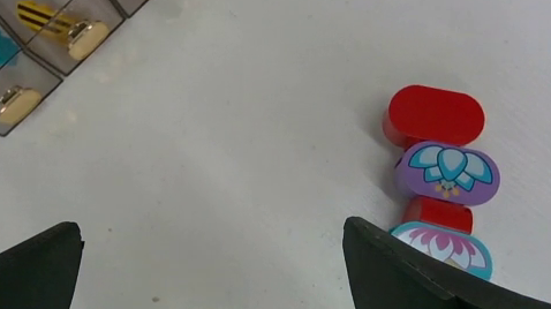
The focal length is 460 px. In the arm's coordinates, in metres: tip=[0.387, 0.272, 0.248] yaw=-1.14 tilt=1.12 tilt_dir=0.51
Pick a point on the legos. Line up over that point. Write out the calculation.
Legos: at (446, 173)
Spot straight below the gripper: (265, 261)
Gap right in the picture: about 0.127 m
Gap up in the picture: about 0.053 m
Picture right, in the arm's axes = (cos(yaw), sin(yaw)) = (cos(-1.14), sin(-1.14)) = (0.418, -0.909)
Picture up, in the arm's axes = (-sin(yaw), cos(yaw)) = (0.909, 0.418)
Move = gap right * picture right + gap up * picture up = 0.127 * (0.418, -0.909) + 0.053 * (0.909, 0.418) = (0.101, -0.093) m
Target = tip + move = (0.387, 0.272) + (0.101, -0.093) = (0.488, 0.179) m
Length of the move = sqrt(0.101^2 + (-0.093)^2) = 0.137 m
Lined up already (within 0.02 m)? 0.137 >= 0.02, so no
